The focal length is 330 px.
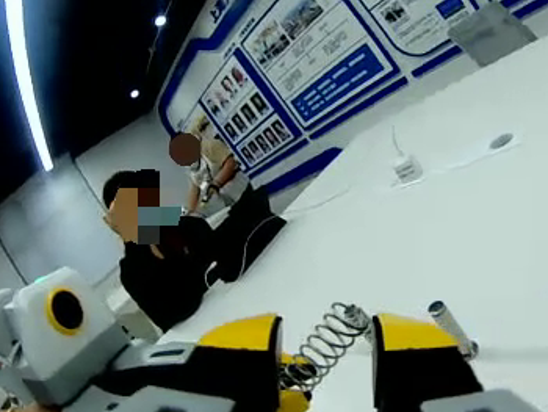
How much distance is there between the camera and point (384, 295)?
33.0cm

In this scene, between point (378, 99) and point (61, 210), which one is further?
point (61, 210)

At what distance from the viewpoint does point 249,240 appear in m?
0.809

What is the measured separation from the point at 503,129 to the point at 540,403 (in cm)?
44.1

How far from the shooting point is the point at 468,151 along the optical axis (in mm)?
453

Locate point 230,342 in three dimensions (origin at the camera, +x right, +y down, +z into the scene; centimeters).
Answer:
(-1.3, 3.8, 8.7)

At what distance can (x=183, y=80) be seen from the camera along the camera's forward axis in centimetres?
385.3

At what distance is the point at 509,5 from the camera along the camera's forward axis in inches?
51.50

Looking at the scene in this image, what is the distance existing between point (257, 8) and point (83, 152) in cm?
327.3

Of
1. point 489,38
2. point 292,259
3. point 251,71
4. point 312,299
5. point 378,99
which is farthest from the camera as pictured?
point 251,71

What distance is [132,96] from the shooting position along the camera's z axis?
4101 mm

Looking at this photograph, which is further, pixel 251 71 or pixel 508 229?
pixel 251 71

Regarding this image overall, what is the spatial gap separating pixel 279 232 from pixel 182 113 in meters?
3.946

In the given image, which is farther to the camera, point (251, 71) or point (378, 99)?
point (251, 71)

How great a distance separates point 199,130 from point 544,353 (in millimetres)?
4476

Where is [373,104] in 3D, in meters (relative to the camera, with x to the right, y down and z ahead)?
(0.787, -0.811, 2.455)

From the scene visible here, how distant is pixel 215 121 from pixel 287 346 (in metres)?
3.827

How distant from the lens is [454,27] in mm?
1087

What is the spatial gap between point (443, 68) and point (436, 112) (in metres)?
1.495

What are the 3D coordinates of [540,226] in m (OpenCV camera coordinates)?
(0.234, 0.027, 0.223)

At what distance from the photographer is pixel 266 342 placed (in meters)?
0.087

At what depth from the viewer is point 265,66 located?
2.888m

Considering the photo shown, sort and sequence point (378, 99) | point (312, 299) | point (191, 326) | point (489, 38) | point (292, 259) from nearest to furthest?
1. point (312, 299)
2. point (292, 259)
3. point (191, 326)
4. point (489, 38)
5. point (378, 99)
